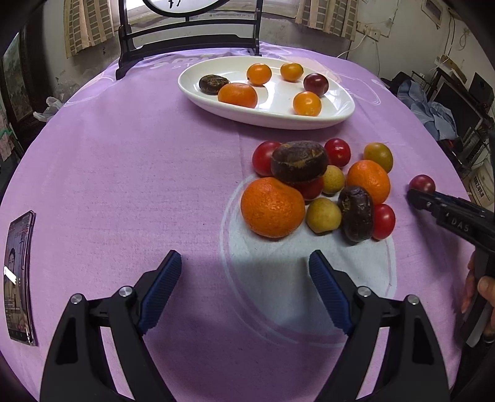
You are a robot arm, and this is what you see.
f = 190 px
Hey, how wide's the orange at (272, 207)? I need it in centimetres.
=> The orange at (272, 207): about 4.2 cm.
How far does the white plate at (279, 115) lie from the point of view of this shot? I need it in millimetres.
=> Depth: 158 mm.
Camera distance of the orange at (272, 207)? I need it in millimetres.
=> The camera is 115 mm from the orange at (272, 207).
